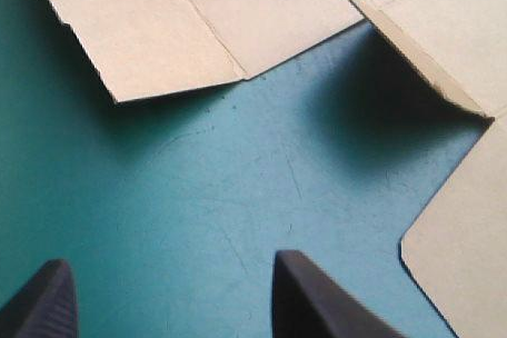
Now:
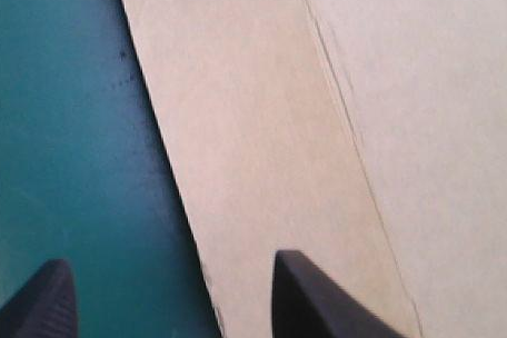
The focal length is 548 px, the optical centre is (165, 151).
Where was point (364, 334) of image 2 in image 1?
on the gripper
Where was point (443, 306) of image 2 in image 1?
out of view
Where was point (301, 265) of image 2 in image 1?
on the gripper
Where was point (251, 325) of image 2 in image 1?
out of view
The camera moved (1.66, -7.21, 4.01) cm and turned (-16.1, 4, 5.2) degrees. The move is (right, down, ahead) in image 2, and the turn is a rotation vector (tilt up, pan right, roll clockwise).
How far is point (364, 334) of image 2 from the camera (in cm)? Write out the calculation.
Match in image 1: it moves with the camera, so can't triangulate
Depth ≈ 8.3 cm
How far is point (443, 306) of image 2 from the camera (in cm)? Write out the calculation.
Match in image 1: out of view, so can't triangulate
Depth ≈ 26.5 cm
